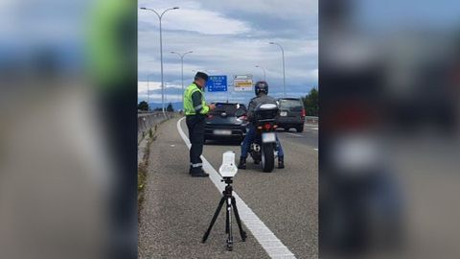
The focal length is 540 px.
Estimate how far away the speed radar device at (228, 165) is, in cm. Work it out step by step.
Opposite edges: (228, 150), (228, 177)
Physical size ≈ 25.3 cm
Size in pixels = 177 - 150 = 27 px
Depth = focal length × physical size / size in pixels = 540 × 25.3 / 27 = 506.0 cm
